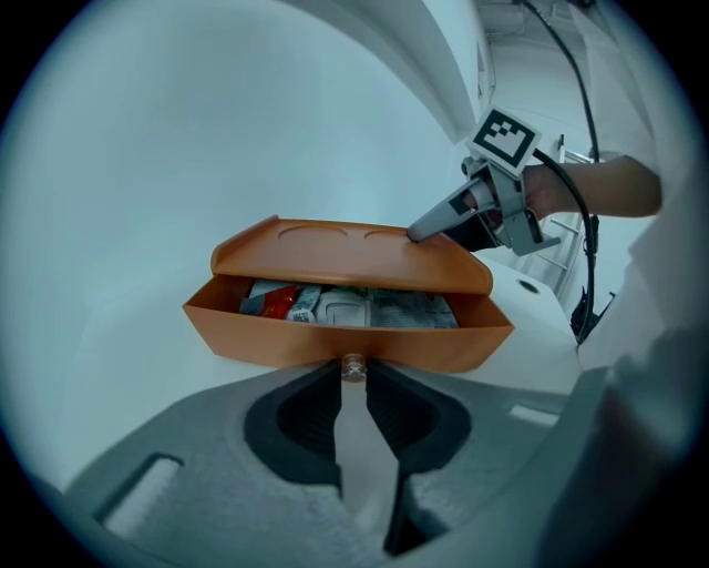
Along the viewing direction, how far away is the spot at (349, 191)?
It's roughly 47.4 centimeters from the lens.
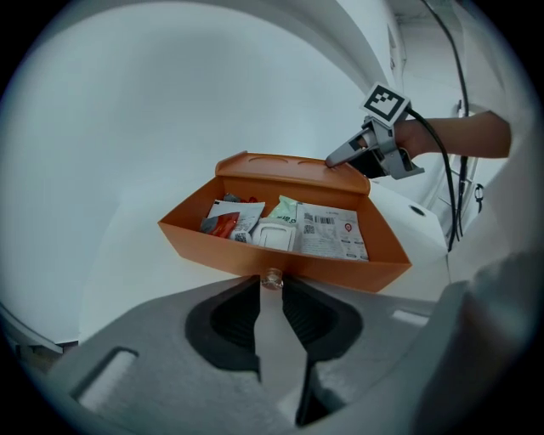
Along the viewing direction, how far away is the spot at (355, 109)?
It's roughly 54.4 centimeters from the lens.
